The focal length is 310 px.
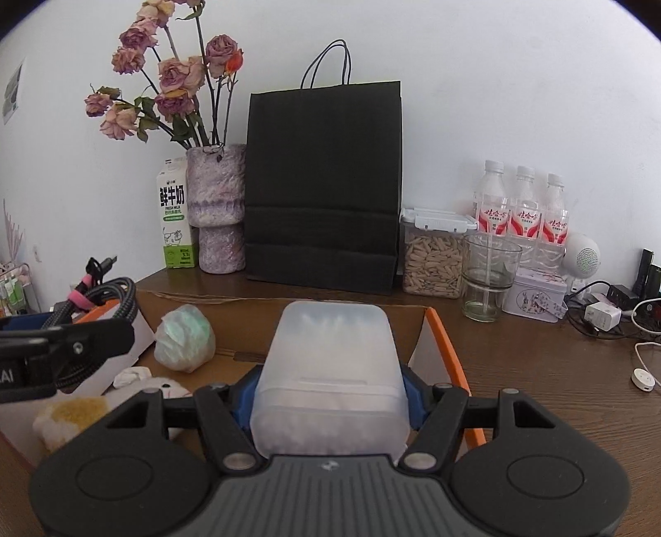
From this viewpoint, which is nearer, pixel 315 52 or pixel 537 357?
pixel 537 357

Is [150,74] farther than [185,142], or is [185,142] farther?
[150,74]

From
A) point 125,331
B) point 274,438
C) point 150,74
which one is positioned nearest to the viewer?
point 274,438

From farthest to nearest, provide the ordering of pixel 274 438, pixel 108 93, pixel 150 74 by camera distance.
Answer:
pixel 150 74 > pixel 108 93 > pixel 274 438

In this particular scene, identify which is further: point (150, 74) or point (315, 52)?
point (150, 74)

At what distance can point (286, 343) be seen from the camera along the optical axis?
132 millimetres

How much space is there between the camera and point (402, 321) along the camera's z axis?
277mm

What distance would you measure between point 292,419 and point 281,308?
0.639 feet

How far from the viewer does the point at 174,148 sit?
0.597 m

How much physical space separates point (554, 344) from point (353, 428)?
0.374 metres

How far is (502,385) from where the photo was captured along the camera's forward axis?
0.270 meters

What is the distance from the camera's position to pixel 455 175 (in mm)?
480

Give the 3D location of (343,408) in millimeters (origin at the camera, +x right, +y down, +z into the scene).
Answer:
(4, 37, 99)

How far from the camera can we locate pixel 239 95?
0.511 m

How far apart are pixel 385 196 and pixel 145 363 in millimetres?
378

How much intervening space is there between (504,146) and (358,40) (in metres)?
0.329

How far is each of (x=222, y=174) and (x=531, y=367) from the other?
541 millimetres

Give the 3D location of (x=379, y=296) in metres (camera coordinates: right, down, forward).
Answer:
(0.075, -0.002, 0.475)

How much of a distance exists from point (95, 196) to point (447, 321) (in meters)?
1.027

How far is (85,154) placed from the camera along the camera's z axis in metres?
0.679

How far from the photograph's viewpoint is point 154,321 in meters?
0.312

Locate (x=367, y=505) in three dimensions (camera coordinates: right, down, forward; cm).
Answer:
(0.6, 3.5, 4.4)

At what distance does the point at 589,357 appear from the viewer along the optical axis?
0.294 meters
